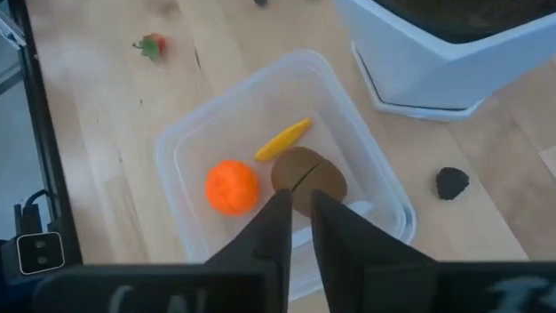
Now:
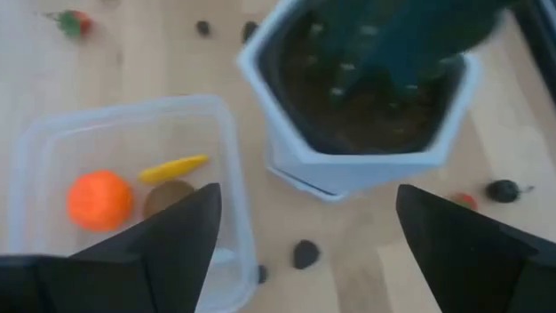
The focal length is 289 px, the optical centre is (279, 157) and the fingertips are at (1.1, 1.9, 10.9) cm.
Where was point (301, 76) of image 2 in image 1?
out of view
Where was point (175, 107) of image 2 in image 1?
[268, 76]
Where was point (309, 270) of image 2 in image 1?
[461, 198]
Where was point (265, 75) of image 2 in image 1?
out of view
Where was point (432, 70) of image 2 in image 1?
out of view
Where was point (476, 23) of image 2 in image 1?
out of view
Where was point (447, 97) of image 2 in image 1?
out of view
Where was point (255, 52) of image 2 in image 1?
out of view
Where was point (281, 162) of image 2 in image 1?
[393, 91]
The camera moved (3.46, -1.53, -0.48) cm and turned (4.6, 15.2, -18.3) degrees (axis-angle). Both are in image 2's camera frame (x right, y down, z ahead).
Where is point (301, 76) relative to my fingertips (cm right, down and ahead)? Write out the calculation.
Match in image 1: out of view, so can't triangulate
Depth ≈ 17.8 cm
Right of the camera = (x - centre x) * depth / focal length = (301 - 279) * 17.8 / 289 = 1.4 cm
Down from the camera = (y - centre y) * depth / focal length = (76 - 157) * 17.8 / 289 = -5.0 cm
From the fingertips = (right, down, depth) - fingertips = (1.4, -5.0, 17.8) - (1.1, 1.9, 10.9) = (0.3, -6.9, 6.9) cm
Is that point where the fingertips would close? no
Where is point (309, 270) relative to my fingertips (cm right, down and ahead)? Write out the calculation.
Match in image 1: (461, 198)
Lens distortion: small
Corrected for the turn = (461, 198) rotated by (-4.6, -15.2, 18.3) degrees = (348, 255)
Disparity in x = 348 - 309 = 39 px
Pixels from centre = 348 - 279 = 69 px
Depth = (focal length * move right - pixels from centre * move ahead) / disparity = (289 * 3.46 - 69 * (-0.48)) / 39 = (999.94 - (-33.12)) / 39 = 1033.06 / 39 = 26.5 cm
Right of the camera = (x - centre x) * depth / focal length = (309 - 279) * 26.5 / 289 = 2.8 cm
Down from the camera = (y - centre y) * depth / focal length = (270 - 157) * 26.5 / 289 = 10.4 cm
From the fingertips = (right, down, depth) - fingertips = (2.8, 10.4, 26.5) - (1.1, 1.9, 10.9) = (1.7, 8.5, 15.6) cm
Is that point where the fingertips would close? no
